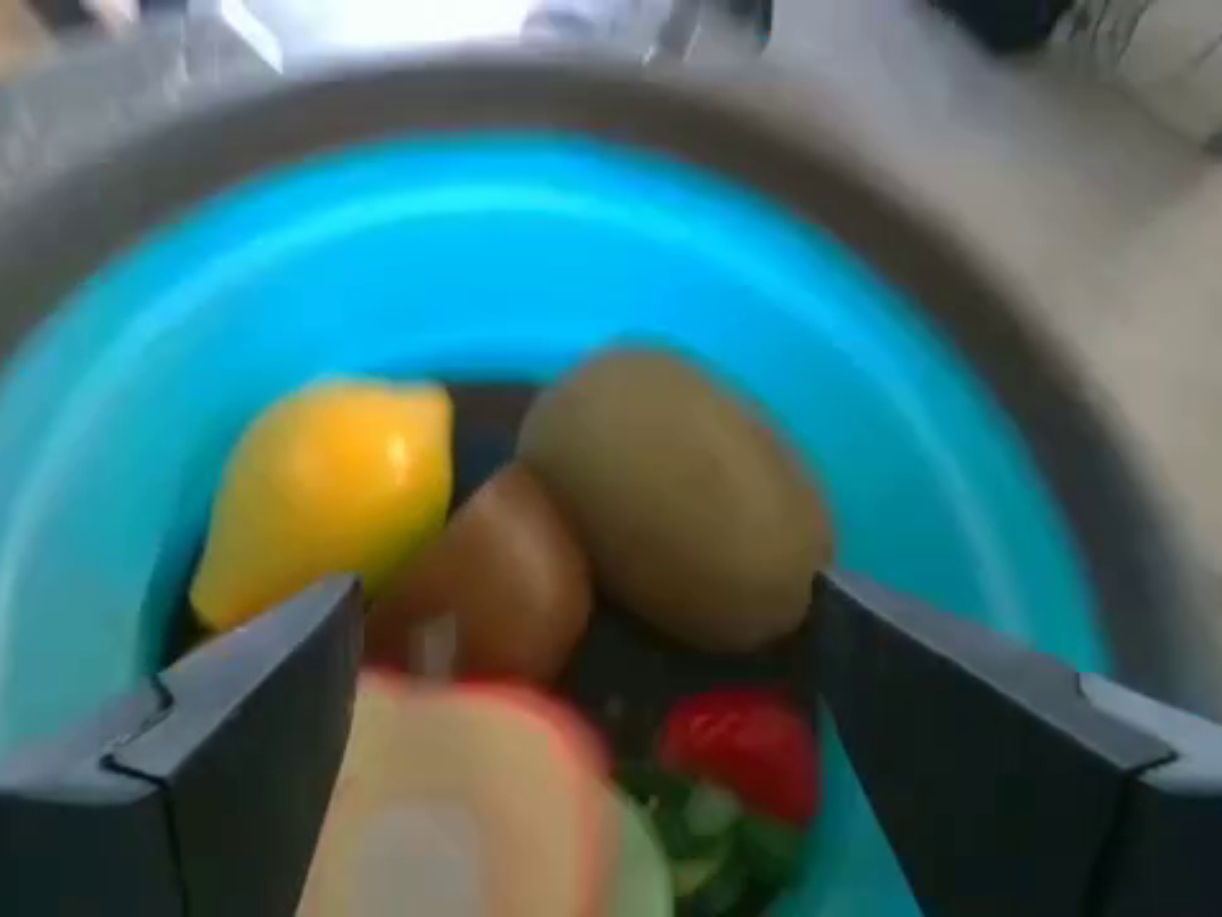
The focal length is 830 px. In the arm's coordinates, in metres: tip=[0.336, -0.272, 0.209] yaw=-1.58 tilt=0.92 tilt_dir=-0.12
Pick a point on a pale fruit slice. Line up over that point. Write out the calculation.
Pale fruit slice: pixel (456, 811)
Where the gripper would land: (549, 687)
Offset right in the image ≈ -0.016 m
Offset up in the image ≈ -0.023 m
Image right, in the arm's axes = (cos(yaw), sin(yaw)) = (cos(-1.58), sin(-1.58)) = (-0.009, -1.000)
Image up, in the arm's axes = (-sin(yaw), cos(yaw)) = (1.000, -0.009)
Move = offset right × image right + offset up × image up = -0.016 × (-0.009, -1.000) + (-0.023) × (1.000, -0.009) = (-0.023, 0.016) m
New position = tip + move = (0.336, -0.272) + (-0.023, 0.016) = (0.313, -0.256) m
Length of the move = √((-0.023)² + 0.016²) = 0.028 m
Lined up before the move (within 0.02 m)? 0.028 ≥ 0.02, so no
